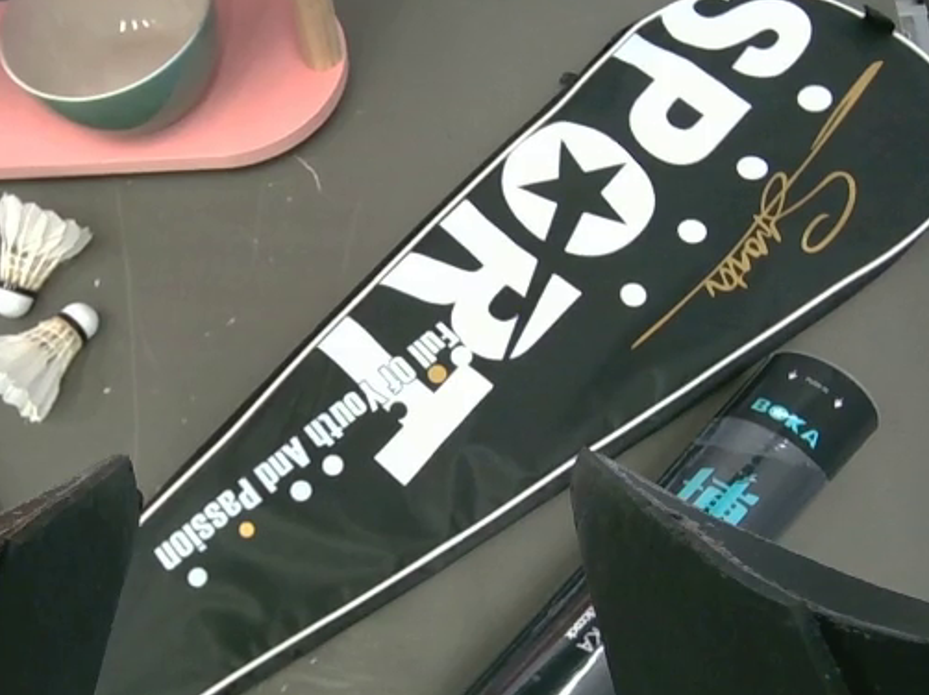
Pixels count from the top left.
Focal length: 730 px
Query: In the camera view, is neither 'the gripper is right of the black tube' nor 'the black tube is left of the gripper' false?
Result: no
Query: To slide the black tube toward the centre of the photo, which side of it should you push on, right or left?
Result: right
